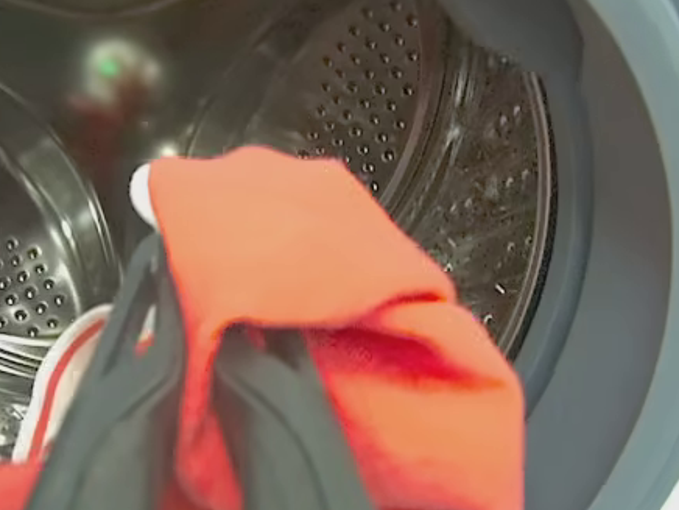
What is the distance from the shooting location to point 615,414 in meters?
0.249

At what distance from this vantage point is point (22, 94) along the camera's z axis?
427 mm

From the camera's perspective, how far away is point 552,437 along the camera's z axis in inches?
10.58

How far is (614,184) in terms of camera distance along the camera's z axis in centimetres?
22.1

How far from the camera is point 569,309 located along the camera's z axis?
25.5cm

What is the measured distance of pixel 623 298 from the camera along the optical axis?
0.234m

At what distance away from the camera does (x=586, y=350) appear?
9.88 inches

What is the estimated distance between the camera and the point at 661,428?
23.6 cm
